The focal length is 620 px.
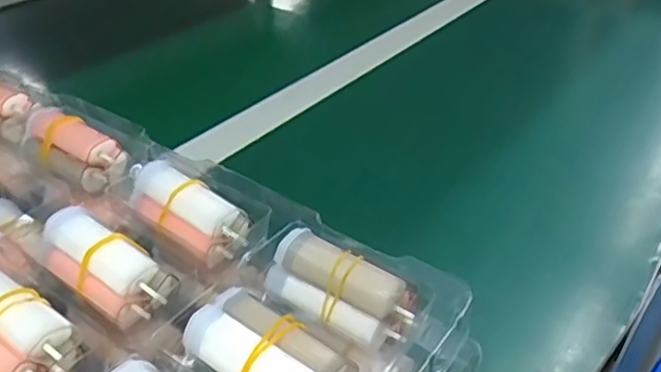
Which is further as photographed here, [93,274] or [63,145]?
[63,145]

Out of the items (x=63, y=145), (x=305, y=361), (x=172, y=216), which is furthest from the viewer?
(x=63, y=145)

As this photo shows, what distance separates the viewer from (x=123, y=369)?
0.229 m

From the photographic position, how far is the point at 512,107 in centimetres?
88.1

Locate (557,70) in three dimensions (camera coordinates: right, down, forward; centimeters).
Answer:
(31.7, -16.2, 86.0)

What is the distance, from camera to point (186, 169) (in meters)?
0.337

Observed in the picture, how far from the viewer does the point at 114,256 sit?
0.280 metres

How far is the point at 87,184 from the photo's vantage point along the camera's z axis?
35.2 centimetres

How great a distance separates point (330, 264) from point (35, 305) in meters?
0.125

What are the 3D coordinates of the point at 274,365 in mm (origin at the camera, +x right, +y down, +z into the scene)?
(-21, 69, 235)

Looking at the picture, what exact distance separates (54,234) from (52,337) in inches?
2.41

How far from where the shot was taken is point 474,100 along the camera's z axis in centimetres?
88.9

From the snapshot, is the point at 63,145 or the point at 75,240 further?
the point at 63,145

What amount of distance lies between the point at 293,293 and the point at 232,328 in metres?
0.041

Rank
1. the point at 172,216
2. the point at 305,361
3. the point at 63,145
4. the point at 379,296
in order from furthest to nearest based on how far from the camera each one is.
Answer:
the point at 63,145
the point at 172,216
the point at 379,296
the point at 305,361

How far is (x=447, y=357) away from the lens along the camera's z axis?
28.9cm

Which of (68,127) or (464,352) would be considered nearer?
(464,352)

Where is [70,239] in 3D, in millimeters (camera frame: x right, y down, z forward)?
(-121, 25, 287)

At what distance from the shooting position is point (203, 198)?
0.313m

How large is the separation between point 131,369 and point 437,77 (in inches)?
27.82

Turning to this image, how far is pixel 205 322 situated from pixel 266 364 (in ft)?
0.109

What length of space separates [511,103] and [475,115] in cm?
5.3

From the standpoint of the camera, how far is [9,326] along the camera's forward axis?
24.5 centimetres
